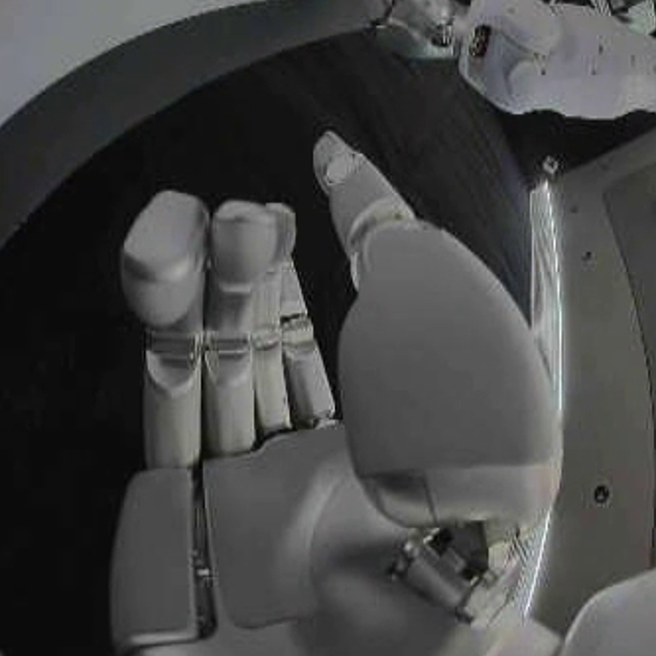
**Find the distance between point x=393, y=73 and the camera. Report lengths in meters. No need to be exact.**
1.05 m

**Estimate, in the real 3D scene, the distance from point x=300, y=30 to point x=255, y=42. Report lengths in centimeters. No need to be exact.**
10 cm

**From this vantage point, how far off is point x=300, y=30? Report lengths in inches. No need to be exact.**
11 in

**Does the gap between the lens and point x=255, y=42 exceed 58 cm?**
No

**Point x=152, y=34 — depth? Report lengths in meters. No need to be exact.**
0.13 m

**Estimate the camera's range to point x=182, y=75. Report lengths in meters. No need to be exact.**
0.20 m

